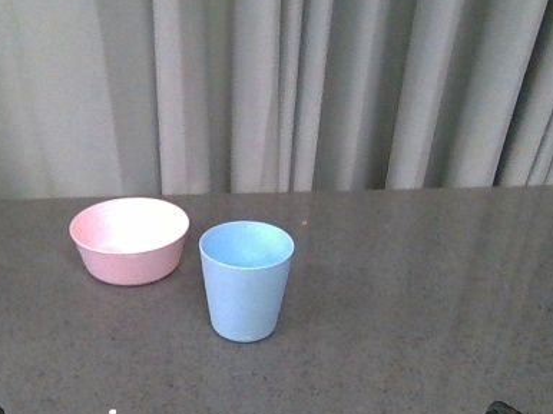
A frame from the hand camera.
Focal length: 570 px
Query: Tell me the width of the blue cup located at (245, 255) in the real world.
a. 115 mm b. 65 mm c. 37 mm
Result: b.
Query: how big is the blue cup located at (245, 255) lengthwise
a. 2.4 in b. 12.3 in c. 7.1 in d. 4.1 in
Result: d.
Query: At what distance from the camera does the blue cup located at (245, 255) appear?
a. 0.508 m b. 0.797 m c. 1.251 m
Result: a.
